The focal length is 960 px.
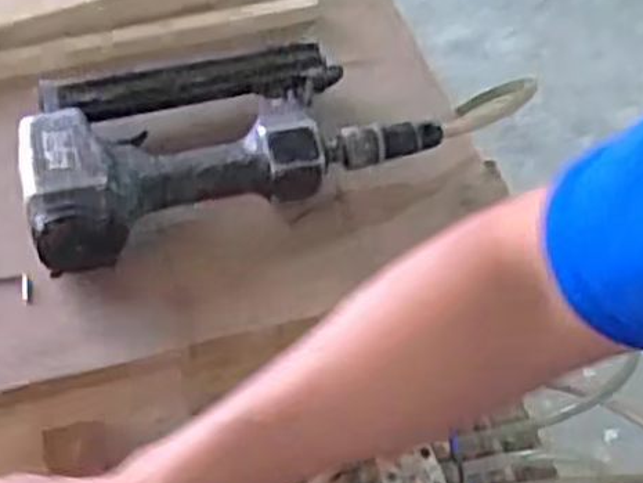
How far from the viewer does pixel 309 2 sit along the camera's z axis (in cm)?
79.2

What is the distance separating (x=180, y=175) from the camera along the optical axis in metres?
0.63

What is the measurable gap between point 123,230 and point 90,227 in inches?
0.84

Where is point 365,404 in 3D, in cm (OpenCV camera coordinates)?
(2.0, 7.5, 43.5)

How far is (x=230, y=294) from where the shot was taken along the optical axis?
62.3 centimetres

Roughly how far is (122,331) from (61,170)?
0.347ft

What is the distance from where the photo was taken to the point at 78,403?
1.938 ft

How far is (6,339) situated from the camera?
591mm

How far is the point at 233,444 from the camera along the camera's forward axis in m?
0.44

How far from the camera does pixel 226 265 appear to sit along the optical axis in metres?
0.65

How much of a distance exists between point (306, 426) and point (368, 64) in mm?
401

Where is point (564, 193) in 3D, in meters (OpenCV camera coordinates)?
(0.096, -0.018, 0.388)

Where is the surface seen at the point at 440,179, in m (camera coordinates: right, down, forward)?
(0.083, -0.042, 0.685)

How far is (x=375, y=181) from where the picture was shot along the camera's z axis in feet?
2.23

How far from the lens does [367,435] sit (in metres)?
0.44
